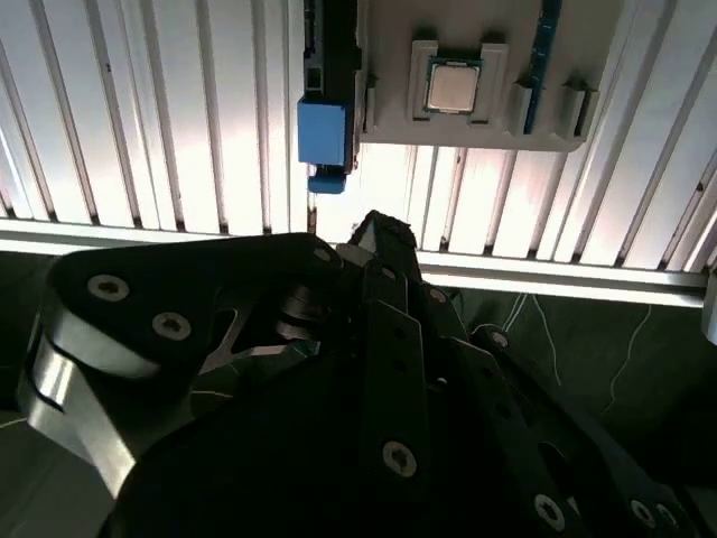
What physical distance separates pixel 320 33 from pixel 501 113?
195 mm

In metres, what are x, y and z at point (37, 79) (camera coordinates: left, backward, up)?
(0.249, -0.343, 0.147)

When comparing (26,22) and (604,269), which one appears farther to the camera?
(604,269)

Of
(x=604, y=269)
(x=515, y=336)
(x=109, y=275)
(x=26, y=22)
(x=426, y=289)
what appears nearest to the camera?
(x=109, y=275)

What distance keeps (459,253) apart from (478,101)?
138mm

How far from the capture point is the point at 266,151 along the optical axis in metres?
0.367

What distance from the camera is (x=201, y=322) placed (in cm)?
7.6

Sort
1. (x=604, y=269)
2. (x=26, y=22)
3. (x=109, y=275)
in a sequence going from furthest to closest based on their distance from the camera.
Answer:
(x=604, y=269) → (x=26, y=22) → (x=109, y=275)

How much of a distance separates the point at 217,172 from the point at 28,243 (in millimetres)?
208

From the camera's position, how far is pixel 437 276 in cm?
41.7

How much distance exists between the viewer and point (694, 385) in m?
1.610

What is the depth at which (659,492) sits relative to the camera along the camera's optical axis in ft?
0.280

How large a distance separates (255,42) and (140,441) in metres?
0.323

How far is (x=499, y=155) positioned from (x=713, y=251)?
0.220 meters

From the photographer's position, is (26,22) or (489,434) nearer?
(489,434)

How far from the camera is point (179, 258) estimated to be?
0.286 feet

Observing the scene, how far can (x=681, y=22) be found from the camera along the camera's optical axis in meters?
0.301

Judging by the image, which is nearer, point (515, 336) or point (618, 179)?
point (618, 179)

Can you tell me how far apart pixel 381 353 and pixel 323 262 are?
0.033 metres

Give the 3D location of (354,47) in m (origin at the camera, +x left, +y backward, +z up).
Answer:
(0.001, -0.180, 0.089)

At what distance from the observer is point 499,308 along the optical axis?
1.458 metres

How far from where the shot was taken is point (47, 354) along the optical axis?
7.2 cm

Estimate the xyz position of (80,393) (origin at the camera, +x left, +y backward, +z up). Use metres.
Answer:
(0.044, -0.069, -0.020)
